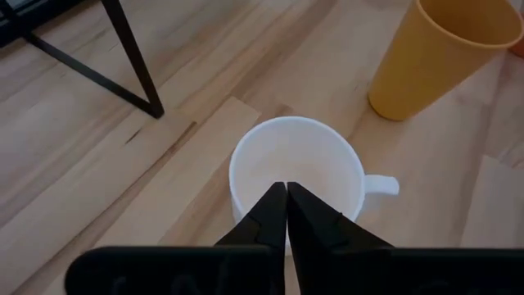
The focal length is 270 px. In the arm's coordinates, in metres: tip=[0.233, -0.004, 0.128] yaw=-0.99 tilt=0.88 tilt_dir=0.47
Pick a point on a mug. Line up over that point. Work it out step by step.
Mug: at (296, 171)
Where the gripper would land: (254, 253)
Gap right in the picture: about 0.029 m
Gap up in the picture: about 0.057 m
Picture right, in the arm's axes = (cos(yaw), sin(yaw)) = (cos(-0.99), sin(-0.99)) = (0.549, -0.836)
Picture up, in the arm's axes = (-sin(yaw), cos(yaw)) = (0.836, 0.549)
Move = gap right * picture right + gap up * picture up = 0.029 * (0.549, -0.836) + 0.057 * (0.836, 0.549) = (0.064, 0.007) m
Target = tip + move = (0.233, -0.004) + (0.064, 0.007) = (0.297, 0.003) m
Distance to move = sqrt(0.064^2 + 0.007^2) = 0.064 m
Lined up to begin with (within 0.02 m)? 0.064 >= 0.02, so no
